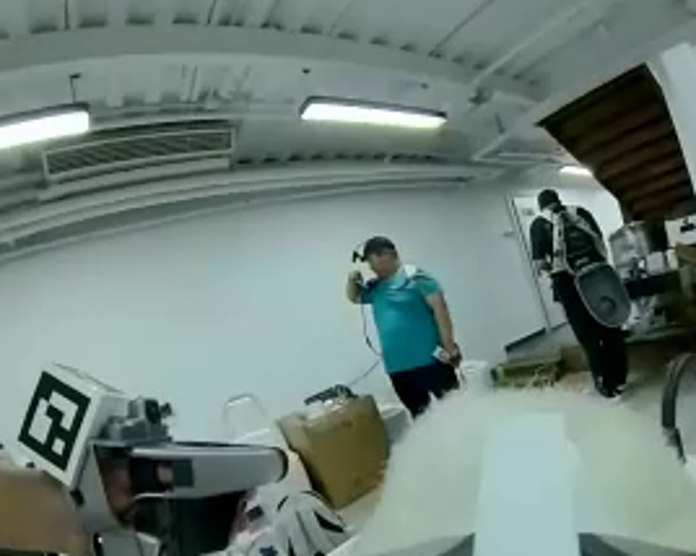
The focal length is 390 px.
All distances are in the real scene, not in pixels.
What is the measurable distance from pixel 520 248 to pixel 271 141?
3164mm

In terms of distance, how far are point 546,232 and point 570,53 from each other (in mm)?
1738

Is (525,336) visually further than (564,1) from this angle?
Yes

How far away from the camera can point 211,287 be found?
134.82 inches

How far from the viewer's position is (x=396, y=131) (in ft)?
12.157

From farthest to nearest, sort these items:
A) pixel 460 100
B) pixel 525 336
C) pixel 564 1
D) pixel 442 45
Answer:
pixel 525 336 → pixel 460 100 → pixel 442 45 → pixel 564 1

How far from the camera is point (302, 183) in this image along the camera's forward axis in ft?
11.493

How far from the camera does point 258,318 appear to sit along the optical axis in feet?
11.438

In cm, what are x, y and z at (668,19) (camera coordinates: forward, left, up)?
(203.8, -206.4, 209.3)

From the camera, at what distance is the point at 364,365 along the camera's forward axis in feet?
12.062

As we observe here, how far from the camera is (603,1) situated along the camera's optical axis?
6.966 ft

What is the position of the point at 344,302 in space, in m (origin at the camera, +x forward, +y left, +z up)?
(3.772, 0.040, -0.221)

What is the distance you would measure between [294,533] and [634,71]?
171.33 inches

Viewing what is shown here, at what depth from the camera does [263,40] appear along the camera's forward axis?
7.455ft

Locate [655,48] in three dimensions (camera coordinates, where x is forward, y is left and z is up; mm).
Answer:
(2232, -2101, 1939)

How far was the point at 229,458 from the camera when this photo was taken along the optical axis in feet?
0.908

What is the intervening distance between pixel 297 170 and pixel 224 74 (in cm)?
102.4

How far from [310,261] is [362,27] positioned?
196.2cm

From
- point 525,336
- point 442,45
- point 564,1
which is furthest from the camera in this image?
point 525,336

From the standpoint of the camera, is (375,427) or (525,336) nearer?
(375,427)

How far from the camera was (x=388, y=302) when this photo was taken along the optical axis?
252.3 cm

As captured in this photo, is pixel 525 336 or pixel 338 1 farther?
pixel 525 336

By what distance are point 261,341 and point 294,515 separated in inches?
68.30
